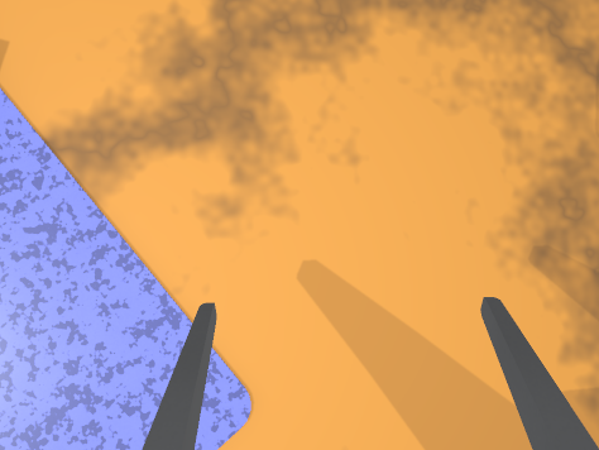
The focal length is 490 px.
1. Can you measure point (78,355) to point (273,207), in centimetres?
8.1 centimetres
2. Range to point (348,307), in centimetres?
17.8 centimetres
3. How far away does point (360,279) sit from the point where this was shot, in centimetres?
17.9 centimetres
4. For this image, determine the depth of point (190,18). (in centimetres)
17.7 centimetres
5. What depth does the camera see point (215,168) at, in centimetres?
17.5 centimetres
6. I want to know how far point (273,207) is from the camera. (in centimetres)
17.7 centimetres
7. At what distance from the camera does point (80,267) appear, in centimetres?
16.5 centimetres
